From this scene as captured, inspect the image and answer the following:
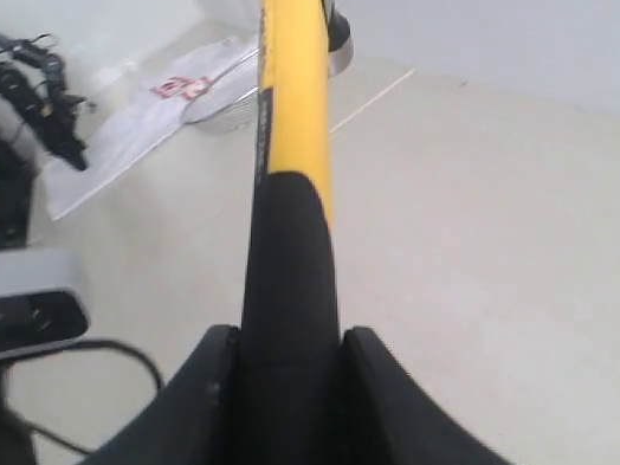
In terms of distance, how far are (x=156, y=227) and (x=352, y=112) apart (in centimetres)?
36.0

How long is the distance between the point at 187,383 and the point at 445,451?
3.9 centimetres

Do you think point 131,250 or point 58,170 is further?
point 58,170

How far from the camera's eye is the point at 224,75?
1273 millimetres

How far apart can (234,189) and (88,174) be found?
0.58 meters

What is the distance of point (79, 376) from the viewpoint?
713 millimetres

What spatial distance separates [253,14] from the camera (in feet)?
4.48

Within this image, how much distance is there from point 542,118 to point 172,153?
0.74 metres

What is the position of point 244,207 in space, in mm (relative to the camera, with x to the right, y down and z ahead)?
(-95, -36, 835)

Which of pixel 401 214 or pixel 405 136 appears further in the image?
pixel 405 136

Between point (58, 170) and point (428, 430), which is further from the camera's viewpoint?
point (58, 170)

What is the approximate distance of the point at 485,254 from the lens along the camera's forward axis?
540mm

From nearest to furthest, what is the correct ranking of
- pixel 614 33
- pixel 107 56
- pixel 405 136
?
1. pixel 614 33
2. pixel 405 136
3. pixel 107 56

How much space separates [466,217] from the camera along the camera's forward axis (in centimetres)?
59.0

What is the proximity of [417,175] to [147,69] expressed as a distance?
131.1 centimetres

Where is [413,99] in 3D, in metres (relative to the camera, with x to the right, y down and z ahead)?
(0.147, -0.188, 0.826)

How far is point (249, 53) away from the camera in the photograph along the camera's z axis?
51.01 inches

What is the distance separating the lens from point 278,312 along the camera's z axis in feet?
0.34

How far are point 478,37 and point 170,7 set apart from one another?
1309mm

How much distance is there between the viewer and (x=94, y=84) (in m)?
1.75

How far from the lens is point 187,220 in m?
0.89

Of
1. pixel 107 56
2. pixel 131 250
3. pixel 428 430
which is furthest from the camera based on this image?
pixel 107 56

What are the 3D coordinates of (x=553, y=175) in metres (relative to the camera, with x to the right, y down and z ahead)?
(0.234, -0.055, 0.572)
